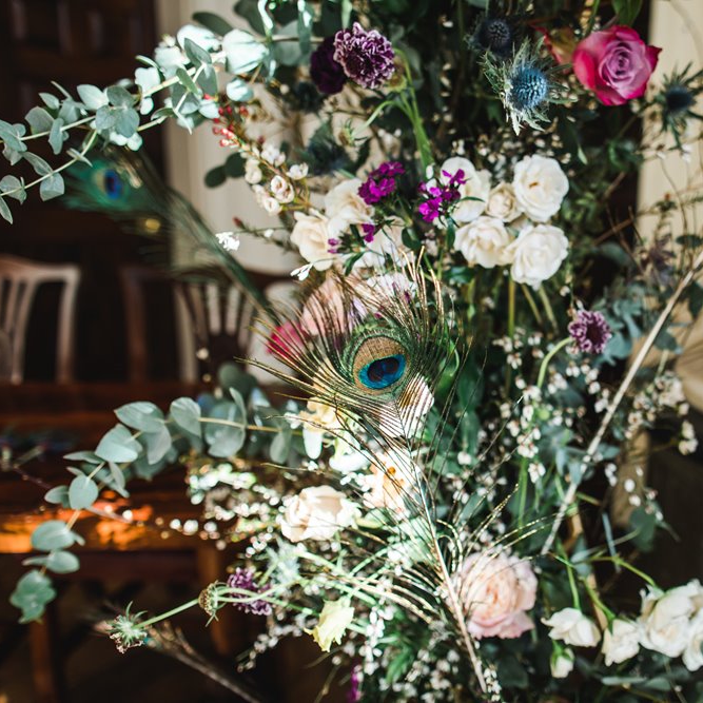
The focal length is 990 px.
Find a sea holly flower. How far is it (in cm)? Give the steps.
Pixel: (525, 84)
Endpoints: (512, 56), (542, 127)
Span in the image = √((542 - 512)² + (127 - 56)²) = 77 px
Real span ≈ 5.0 cm
Depth = focal length × real span / span in the image = 990 × 5.0 / 77 = 64.3 cm
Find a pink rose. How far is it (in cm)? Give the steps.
Pixel: (614, 64)
Endpoints: (573, 59), (655, 67)
Span in the image = √((655 - 573)² + (67 - 59)²) = 82 px
Real span ≈ 5.6 cm
Depth = focal length × real span / span in the image = 990 × 5.6 / 82 = 67.6 cm
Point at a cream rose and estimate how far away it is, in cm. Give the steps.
Pixel: (498, 594)
Endpoints: (485, 552), (509, 638)
Span in the image = √((509 - 485)² + (638 - 552)²) = 89 px
Real span ≈ 6.4 cm
Depth = focal length × real span / span in the image = 990 × 6.4 / 89 = 71.2 cm
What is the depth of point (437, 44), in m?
0.809
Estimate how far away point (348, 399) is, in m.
0.612
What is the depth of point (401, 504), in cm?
67.1
